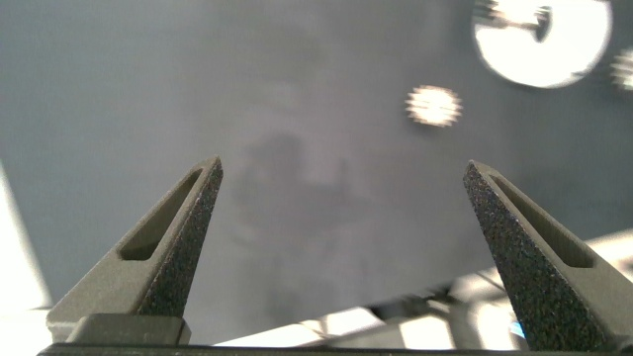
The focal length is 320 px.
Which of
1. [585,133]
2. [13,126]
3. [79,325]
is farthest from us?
[585,133]

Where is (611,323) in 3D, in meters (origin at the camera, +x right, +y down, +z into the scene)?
(0.060, 0.030, 0.064)

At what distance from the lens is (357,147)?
0.379 meters

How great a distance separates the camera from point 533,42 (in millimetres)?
379

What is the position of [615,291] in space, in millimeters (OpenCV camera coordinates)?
(67, 25, 71)

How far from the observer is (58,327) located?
6.2 centimetres

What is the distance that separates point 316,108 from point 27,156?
0.315 m

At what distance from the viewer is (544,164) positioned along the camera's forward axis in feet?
1.337

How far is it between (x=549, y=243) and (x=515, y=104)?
36.9cm

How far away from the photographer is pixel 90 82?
1.103 ft

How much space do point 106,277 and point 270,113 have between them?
0.306m

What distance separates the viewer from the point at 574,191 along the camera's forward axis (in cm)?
41.7

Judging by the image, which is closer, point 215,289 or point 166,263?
point 166,263

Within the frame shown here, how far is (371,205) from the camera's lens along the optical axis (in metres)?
0.390

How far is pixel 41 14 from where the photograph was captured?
1.060ft

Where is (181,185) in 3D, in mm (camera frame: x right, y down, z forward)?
(-43, 2, 103)

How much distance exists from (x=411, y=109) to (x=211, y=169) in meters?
0.311

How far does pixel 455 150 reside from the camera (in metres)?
0.392

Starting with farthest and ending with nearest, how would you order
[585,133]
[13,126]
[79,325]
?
[585,133]
[13,126]
[79,325]

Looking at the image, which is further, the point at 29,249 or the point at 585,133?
the point at 585,133

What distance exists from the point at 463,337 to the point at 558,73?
361 mm

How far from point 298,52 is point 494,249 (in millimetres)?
310

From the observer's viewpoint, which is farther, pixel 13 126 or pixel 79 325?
pixel 13 126
